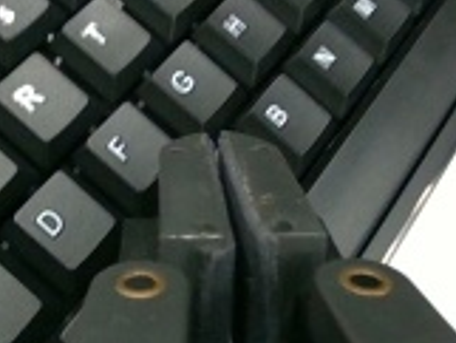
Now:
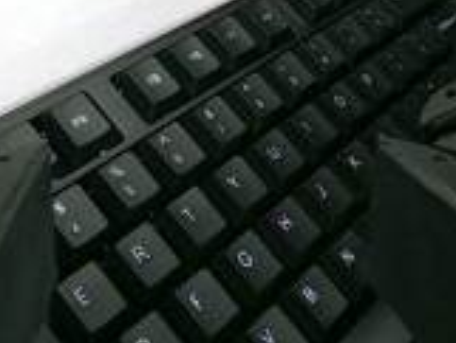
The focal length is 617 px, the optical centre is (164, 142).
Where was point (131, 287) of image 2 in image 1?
[24, 144]
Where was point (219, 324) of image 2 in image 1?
[153, 173]
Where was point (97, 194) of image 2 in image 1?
out of view
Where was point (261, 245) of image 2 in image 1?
[204, 58]
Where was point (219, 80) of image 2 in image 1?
out of view
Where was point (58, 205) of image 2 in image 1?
out of view
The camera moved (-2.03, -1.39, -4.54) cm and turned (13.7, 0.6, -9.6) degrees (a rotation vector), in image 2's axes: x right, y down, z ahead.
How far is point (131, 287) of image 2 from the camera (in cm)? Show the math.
In image 1: (24, 144)
Lens distortion: small
Without the rotation = (24, 144) rotated by (-13.7, -0.6, 9.6) degrees = (3, 269)
Shift in x = 3 - 131 = -128 px
Pixels from centre = 3 - 164 = -161 px
Depth = (focal length * move right - pixels from centre * move ahead) / shift = (617 * (-2.03) - (-161) * (-4.54)) / (-128) = (-1252.51 - 730.94) / (-128) = -1983.45 / (-128) = 15.5 cm
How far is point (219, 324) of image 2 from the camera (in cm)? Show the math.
In image 1: (153, 173)
Lens distortion: small
Without the rotation = (153, 173) rotated by (-13.7, -0.6, 9.6) degrees = (128, 322)
Shift in x = 128 - 219 = -91 px
Pixels from centre = 128 - 164 = -36 px
Depth = (focal length * move right - pixels from centre * move ahead) / shift = (617 * (-2.03) - (-36) * (-4.54)) / (-91) = (-1252.51 - 163.44) / (-91) = -1415.95 / (-91) = 15.6 cm
